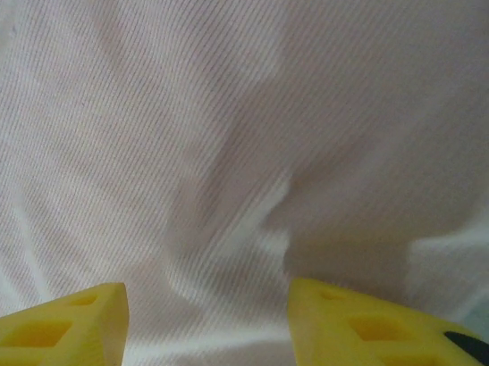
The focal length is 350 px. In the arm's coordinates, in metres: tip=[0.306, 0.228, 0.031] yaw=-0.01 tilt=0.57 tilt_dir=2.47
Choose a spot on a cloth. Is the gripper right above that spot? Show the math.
Cloth: at (196, 128)
Where the gripper would land: (230, 275)
Error right in the image ≈ -0.009 m
Error up in the image ≈ 0.045 m
Image right, in the arm's axes = (cos(yaw), sin(yaw)) = (cos(-0.01), sin(-0.01)) = (1.000, -0.010)
Image up, in the arm's axes = (-sin(yaw), cos(yaw)) = (0.010, 1.000)
Move = error right × image right + error up × image up = -0.009 × (1.000, -0.010) + 0.045 × (0.010, 1.000) = (-0.009, 0.045) m
Target = tip + move = (0.306, 0.228) + (-0.009, 0.045) = (0.297, 0.273) m
Distance to move = √((-0.009)² + 0.045²) = 0.046 m
Lined up (within 0.02 m)? 0.046 ≥ 0.02, so no
